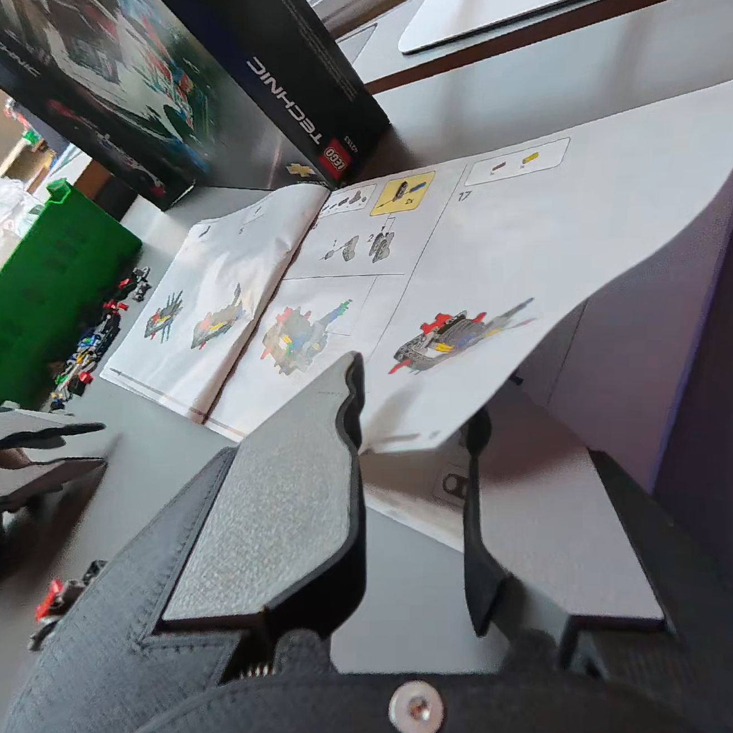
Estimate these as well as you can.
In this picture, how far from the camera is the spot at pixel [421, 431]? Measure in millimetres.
It's about 96 mm away.
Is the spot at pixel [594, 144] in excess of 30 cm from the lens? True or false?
False
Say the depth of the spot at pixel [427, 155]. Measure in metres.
About 0.296 m from the camera.
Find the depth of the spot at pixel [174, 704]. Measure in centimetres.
5.3 cm from the camera.
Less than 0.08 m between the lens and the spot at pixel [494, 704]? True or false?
True
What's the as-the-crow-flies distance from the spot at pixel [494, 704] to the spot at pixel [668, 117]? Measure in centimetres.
About 20.8 cm.
